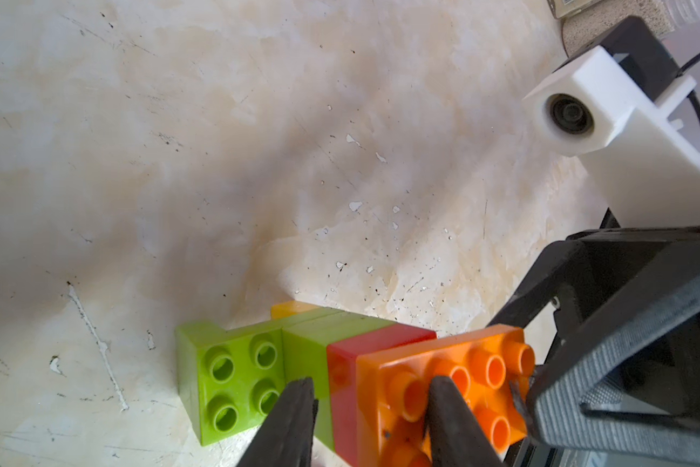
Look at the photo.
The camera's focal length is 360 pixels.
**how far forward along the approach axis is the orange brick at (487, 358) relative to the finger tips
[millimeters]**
12 millimeters

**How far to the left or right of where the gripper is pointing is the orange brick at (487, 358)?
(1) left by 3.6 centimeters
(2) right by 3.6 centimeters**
(2) right by 3.6 centimeters

